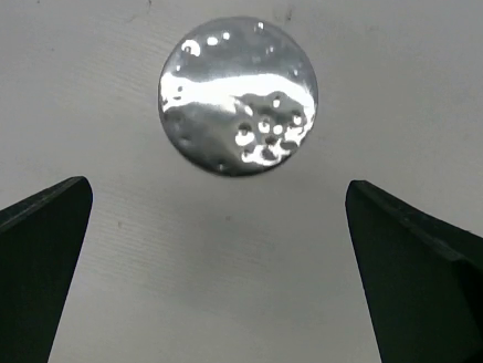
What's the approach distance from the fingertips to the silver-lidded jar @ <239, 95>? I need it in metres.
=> About 0.024 metres along the axis.
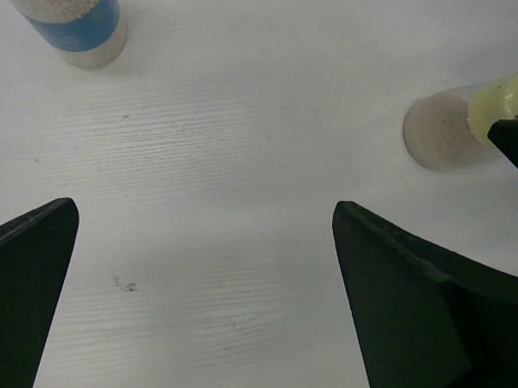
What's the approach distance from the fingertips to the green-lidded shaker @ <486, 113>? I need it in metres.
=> About 0.106 metres along the axis.
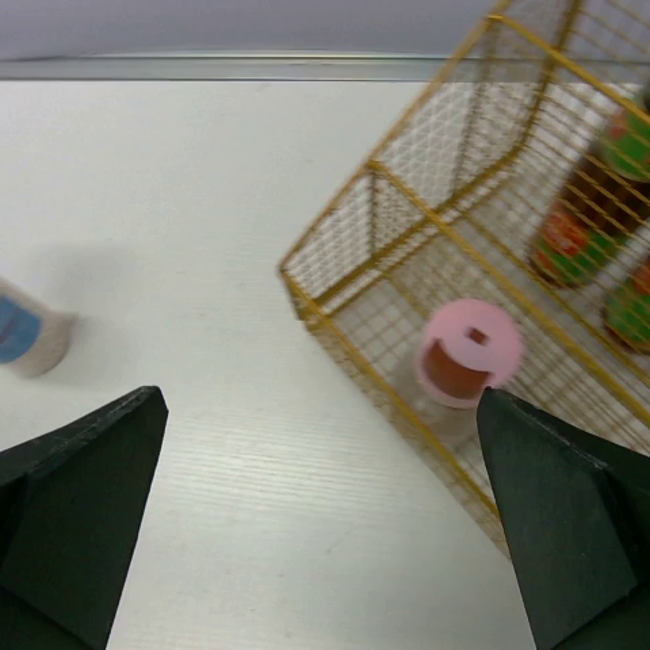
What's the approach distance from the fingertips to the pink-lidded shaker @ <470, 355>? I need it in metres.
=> About 0.068 metres along the axis.
